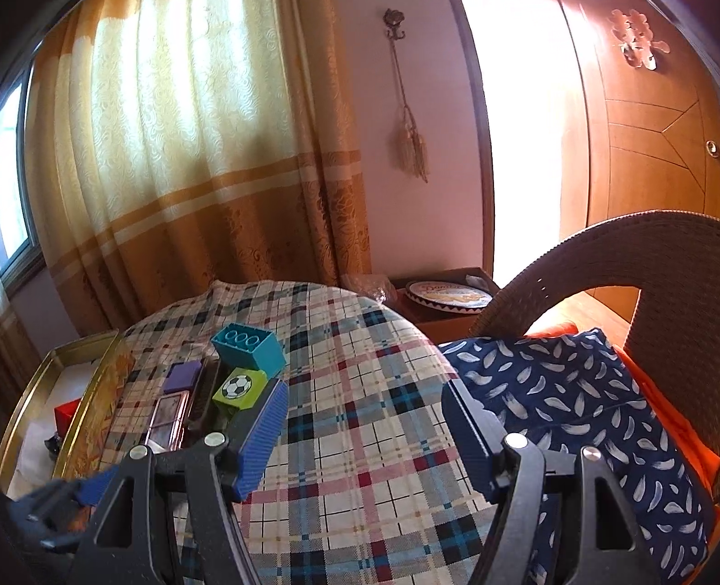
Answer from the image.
**distance from camera to the surface at [348, 342]? (Unit: cm) Answer in JSON.**
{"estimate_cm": 26.2}

**Out of the surface at [472, 376] and the surface at [284, 436], which one is the farther away? Answer in JSON.**
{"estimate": "surface at [472, 376]"}

**Which is nearer to the camera, would you say: the surface at [504, 448] or the surface at [171, 129]? Answer in JSON.**
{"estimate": "surface at [504, 448]"}

**Estimate the real-world distance between the surface at [171, 129] and the surface at [284, 436]. (Unit: cm) Answer in JSON.**
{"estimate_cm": 70.3}

